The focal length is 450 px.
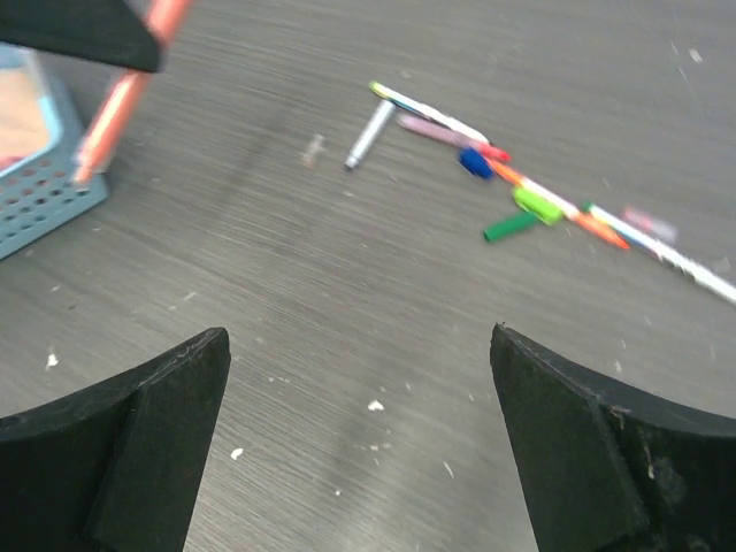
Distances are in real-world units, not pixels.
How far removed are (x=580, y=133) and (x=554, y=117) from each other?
0.027 m

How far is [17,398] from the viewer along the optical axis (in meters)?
0.371

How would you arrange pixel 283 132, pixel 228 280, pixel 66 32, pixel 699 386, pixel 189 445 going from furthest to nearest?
pixel 283 132
pixel 228 280
pixel 699 386
pixel 66 32
pixel 189 445

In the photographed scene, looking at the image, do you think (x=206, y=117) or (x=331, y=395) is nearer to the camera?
(x=331, y=395)

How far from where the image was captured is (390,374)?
33.2 cm

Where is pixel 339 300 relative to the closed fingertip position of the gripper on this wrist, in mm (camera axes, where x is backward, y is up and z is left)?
(-212, 2, 15)

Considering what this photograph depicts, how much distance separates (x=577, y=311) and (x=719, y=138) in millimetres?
198

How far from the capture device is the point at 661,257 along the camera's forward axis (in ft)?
1.084

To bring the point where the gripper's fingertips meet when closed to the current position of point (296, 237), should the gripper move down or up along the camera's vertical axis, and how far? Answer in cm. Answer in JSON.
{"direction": "up", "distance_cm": 5.6}

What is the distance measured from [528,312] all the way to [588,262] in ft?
0.203

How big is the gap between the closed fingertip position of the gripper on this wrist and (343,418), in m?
0.193

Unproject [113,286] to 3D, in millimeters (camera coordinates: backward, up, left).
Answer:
(-400, -5, 222)

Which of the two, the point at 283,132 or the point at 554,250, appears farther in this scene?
the point at 283,132

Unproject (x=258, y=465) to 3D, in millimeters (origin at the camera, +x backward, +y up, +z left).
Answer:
(-321, -131, 74)

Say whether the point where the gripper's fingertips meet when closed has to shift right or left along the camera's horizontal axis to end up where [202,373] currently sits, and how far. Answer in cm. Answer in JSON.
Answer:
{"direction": "left", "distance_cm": 4.2}

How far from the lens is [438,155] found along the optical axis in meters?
0.403

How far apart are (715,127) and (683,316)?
177 mm

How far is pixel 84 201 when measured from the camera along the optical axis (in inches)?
16.84

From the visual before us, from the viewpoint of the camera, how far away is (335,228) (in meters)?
0.389

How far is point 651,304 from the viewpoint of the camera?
1.059ft

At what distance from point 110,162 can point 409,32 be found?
33.9cm

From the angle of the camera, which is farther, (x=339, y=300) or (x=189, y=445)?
(x=339, y=300)

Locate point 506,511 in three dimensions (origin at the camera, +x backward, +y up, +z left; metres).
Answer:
(-0.286, -0.147, -0.092)

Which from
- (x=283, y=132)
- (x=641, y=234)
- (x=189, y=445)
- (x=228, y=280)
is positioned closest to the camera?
(x=189, y=445)

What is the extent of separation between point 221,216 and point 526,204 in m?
0.265

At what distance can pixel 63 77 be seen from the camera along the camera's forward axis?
52.9cm

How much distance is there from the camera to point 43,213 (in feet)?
1.356
